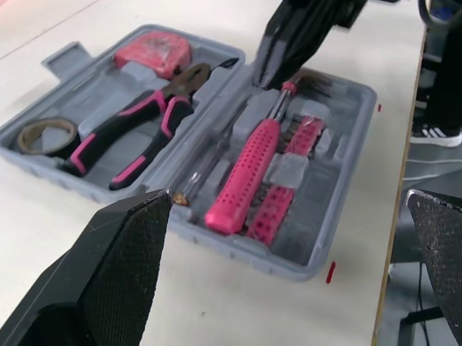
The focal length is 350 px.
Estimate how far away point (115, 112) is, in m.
0.279
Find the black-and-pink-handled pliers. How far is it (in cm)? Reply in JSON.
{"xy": [159, 141], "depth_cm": 26.0}
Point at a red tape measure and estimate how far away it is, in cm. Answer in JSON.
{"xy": [157, 49], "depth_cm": 32.4}
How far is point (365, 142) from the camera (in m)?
0.297
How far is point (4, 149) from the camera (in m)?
0.235
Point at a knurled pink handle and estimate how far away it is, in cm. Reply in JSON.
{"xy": [245, 172], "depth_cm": 23.6}
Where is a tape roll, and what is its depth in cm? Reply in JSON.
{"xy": [47, 132], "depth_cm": 26.1}
